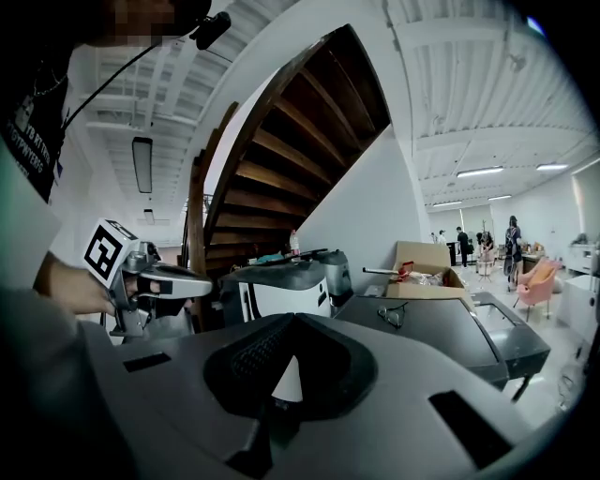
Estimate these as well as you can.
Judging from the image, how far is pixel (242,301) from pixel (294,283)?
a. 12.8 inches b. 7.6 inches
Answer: a.
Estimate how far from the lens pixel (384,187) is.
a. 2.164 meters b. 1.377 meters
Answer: b.
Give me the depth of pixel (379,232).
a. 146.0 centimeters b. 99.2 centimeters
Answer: a.
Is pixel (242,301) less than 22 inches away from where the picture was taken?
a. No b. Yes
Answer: a.
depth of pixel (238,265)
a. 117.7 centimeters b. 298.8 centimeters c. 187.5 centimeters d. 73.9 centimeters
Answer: c.
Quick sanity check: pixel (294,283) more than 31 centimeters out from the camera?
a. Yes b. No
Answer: a.
